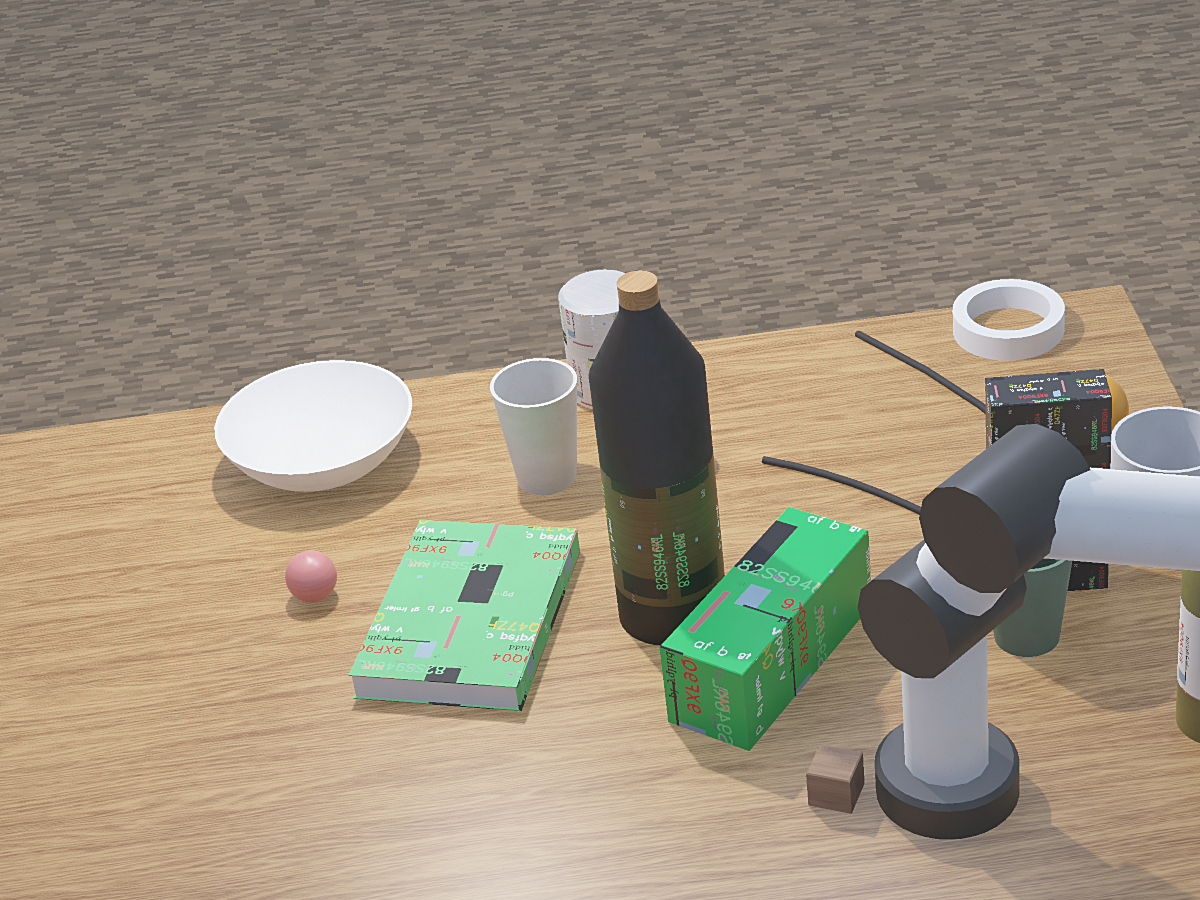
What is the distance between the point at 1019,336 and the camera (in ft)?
7.160

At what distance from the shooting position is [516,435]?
206.1 cm

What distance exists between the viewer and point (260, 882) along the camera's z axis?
1749 mm

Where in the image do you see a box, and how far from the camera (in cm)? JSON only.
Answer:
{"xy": [765, 628], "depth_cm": 180.5}

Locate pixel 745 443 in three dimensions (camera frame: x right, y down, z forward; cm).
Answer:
(12.8, -0.6, 213.2)

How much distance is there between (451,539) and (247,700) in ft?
0.733

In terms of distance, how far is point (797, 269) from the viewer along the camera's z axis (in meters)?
4.090

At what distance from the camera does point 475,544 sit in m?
2.012

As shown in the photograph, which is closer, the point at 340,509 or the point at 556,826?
the point at 556,826

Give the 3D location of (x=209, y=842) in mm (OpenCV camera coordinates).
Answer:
(-288, 289, 1789)

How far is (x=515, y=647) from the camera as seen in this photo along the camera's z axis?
1.897 m

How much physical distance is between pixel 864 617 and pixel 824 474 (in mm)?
436

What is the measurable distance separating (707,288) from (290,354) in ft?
2.312

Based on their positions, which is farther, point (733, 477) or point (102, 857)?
point (733, 477)

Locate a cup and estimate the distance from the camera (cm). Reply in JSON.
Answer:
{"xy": [539, 422], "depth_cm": 204.5}

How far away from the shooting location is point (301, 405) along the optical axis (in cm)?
221.6

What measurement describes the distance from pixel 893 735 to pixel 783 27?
3.271 meters

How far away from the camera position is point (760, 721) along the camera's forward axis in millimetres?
1811

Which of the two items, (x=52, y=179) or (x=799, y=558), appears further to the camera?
(x=52, y=179)
